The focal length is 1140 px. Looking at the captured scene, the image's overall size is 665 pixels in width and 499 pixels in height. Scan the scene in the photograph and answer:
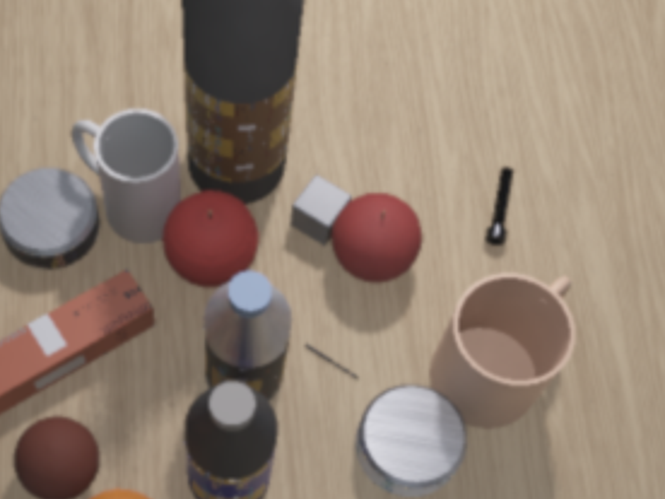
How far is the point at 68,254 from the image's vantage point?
3.095 ft

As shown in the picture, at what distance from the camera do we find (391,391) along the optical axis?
35.60 inches

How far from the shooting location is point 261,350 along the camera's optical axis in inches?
32.34

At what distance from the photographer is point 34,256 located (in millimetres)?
935

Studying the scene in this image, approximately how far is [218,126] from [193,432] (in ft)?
0.84

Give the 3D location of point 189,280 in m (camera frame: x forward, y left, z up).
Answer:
(0.933, 0.117, -0.025)

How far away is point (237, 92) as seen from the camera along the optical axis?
857 millimetres

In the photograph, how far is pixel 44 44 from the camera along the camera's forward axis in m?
1.06

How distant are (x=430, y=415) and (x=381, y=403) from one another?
39 millimetres

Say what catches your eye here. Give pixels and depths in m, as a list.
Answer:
- bottle (242,51): 0.813 m
- mug (133,155): 0.971 m

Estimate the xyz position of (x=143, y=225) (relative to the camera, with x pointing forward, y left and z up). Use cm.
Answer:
(95.2, 15.8, 2.1)

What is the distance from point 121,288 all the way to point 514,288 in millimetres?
311

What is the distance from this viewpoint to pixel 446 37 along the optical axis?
3.635 ft

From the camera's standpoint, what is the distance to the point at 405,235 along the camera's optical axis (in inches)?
36.86
